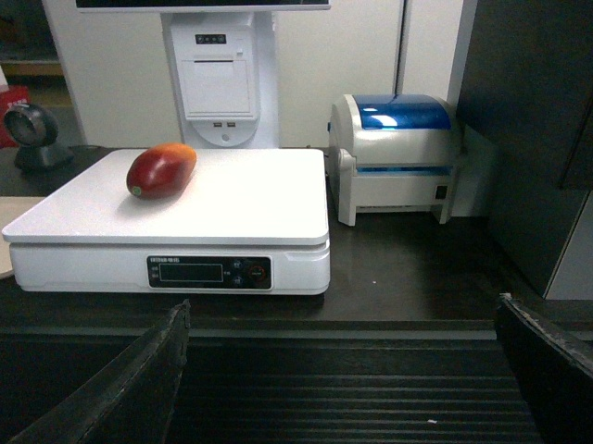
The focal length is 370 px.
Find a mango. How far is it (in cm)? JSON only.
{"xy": [161, 169], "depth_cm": 42.3}
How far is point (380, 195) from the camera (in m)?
0.545
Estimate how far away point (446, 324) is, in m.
0.398
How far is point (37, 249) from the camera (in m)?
0.390
